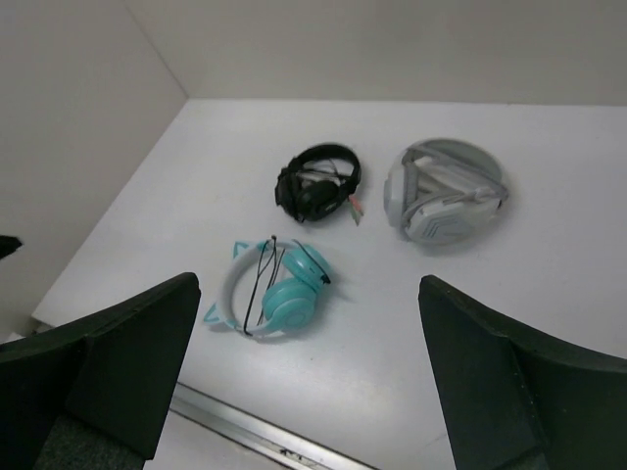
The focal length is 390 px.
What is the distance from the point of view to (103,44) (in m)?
0.882

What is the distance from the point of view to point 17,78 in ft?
2.439

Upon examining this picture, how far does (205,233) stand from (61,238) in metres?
0.351

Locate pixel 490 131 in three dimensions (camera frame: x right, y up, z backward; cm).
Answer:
(32.7, 19.6, -74.3)

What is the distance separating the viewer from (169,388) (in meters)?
0.123

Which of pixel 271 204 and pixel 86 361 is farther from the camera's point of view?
pixel 271 204

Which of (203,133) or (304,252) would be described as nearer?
(304,252)

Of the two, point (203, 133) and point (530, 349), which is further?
point (203, 133)

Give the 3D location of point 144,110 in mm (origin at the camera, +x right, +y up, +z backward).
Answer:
(-469, 323, -1008)

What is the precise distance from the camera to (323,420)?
0.548 meters

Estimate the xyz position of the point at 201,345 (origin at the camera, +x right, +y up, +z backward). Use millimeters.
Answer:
(-211, -197, -670)

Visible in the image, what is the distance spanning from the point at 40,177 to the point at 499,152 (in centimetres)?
93.3

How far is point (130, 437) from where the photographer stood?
0.097 m

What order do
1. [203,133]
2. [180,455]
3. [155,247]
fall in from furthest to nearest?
[203,133]
[155,247]
[180,455]

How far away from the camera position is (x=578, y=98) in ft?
2.318

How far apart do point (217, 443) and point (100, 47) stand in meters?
0.880

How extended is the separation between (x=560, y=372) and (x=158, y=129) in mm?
1151

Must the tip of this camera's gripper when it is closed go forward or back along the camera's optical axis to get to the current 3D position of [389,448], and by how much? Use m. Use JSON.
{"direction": "forward", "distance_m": 0.356}

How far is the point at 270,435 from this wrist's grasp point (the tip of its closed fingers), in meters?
0.499

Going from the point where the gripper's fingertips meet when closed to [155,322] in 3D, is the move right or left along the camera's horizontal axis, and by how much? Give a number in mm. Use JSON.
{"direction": "left", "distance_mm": 42}

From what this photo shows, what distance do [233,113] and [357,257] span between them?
0.579m

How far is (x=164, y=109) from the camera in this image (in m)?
1.062

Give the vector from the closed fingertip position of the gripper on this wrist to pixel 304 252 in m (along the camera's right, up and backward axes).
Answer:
(-0.023, -0.013, -0.478)

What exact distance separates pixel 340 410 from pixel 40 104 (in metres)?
0.837

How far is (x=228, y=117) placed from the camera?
3.337 feet

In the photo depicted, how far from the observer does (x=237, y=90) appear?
3.360 ft

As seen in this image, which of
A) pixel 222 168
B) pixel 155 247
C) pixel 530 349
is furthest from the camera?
pixel 222 168
